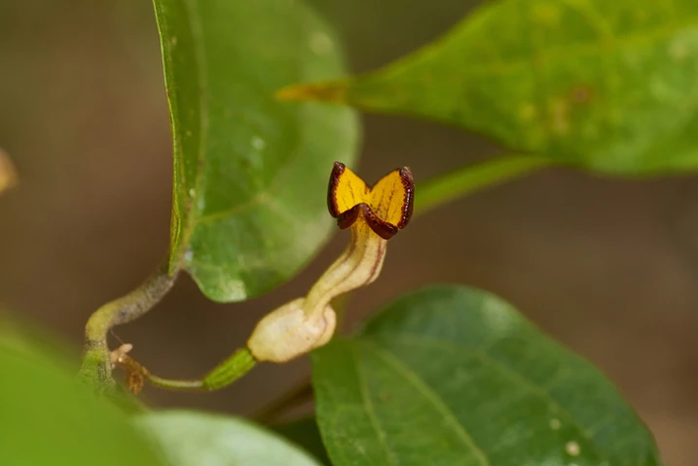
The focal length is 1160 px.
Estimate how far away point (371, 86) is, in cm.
15.4
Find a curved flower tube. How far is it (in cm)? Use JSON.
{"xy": [312, 308], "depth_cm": 13.0}
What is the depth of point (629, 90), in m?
0.16
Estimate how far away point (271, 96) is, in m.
0.16
